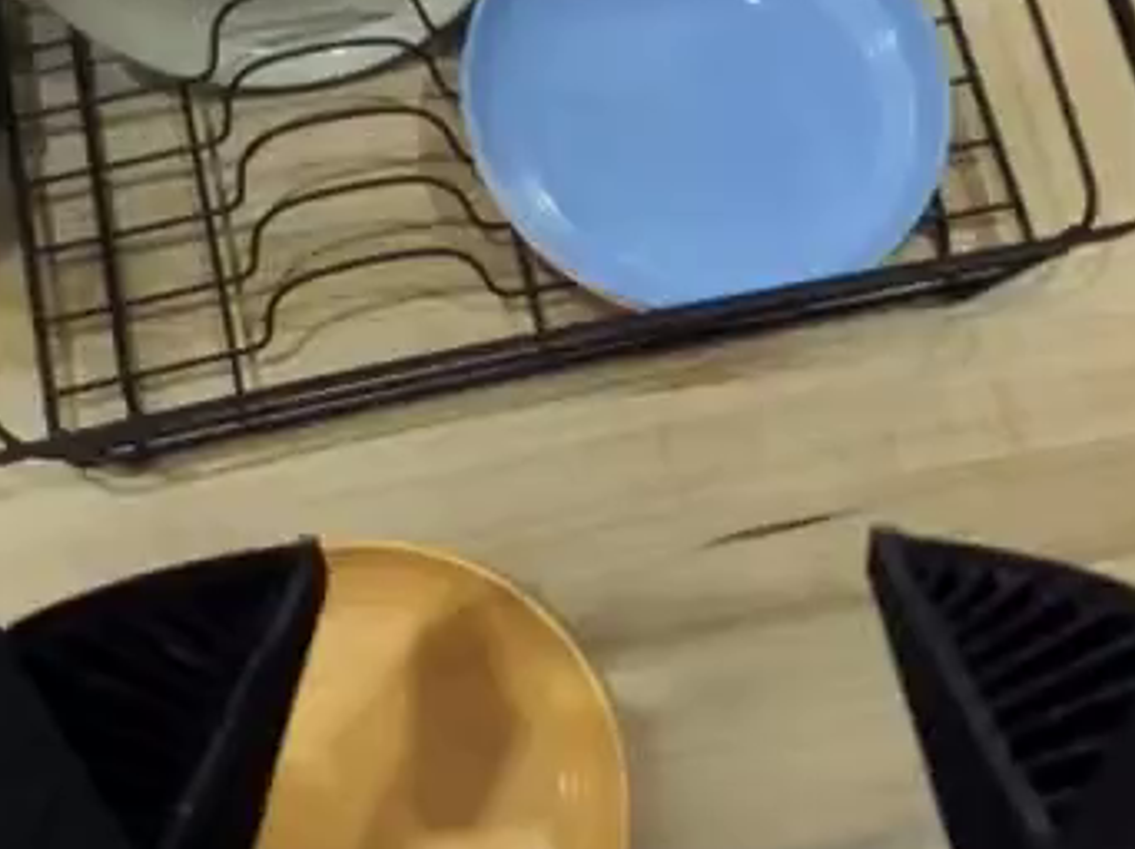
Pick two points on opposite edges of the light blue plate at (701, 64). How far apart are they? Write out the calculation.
Real size ≈ 17.7 cm
Edges: (468, 128), (938, 40)
Size in pixels = √((938 − 468)² + (128 − 40)²) = 478 px
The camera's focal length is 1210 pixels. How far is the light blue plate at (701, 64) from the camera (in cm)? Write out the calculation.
Distance from the camera = focal length × real size / size in pixels = 1210 × 17.7 / 478 = 44.8 cm
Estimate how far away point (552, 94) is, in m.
0.452
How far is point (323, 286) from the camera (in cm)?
45.8
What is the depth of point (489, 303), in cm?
46.1
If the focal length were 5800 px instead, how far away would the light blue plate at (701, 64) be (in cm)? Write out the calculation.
Distance from the camera = focal length × real size / size in pixels = 5800 × 17.7 / 478 = 214.8 cm
